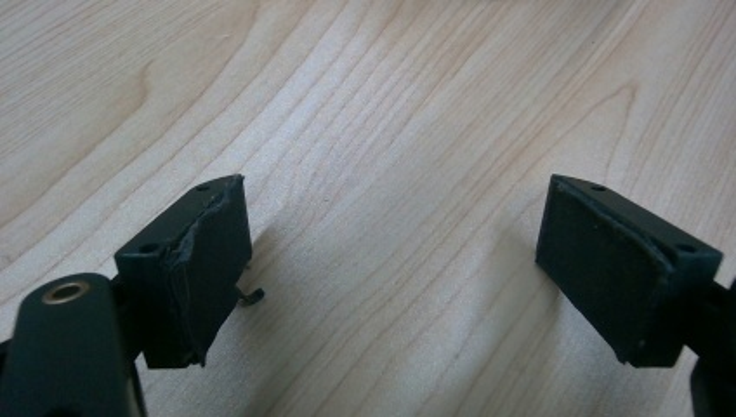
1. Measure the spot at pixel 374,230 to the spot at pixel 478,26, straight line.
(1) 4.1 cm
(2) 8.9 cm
2
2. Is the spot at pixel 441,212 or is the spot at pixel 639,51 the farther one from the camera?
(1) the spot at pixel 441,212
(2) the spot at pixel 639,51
2
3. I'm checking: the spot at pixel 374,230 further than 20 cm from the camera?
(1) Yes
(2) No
2
